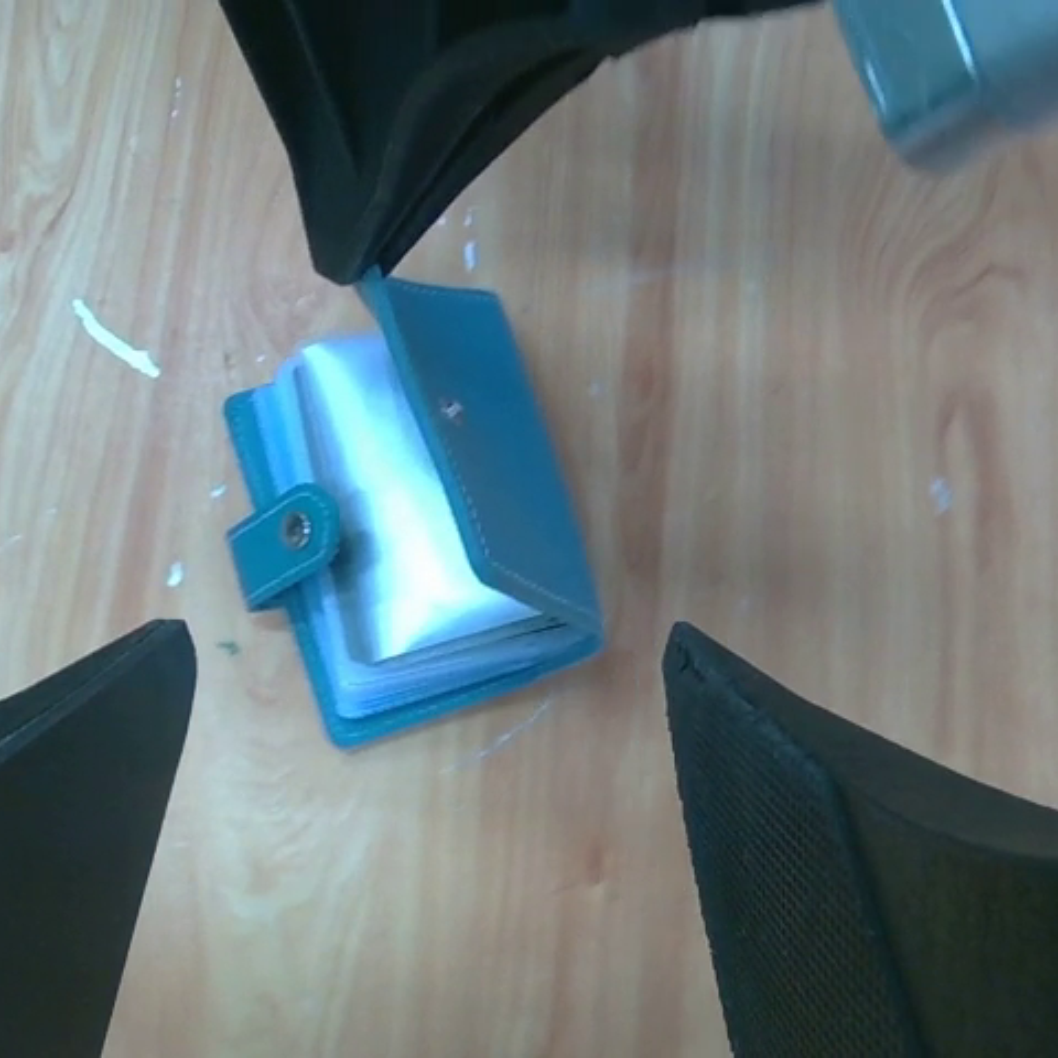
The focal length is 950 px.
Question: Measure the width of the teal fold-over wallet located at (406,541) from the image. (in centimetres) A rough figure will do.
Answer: 9

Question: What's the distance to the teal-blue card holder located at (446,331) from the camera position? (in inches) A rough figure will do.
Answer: 9

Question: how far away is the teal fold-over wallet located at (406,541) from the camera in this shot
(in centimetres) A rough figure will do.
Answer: 23

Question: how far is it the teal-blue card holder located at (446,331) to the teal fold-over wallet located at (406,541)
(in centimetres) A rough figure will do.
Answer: 5

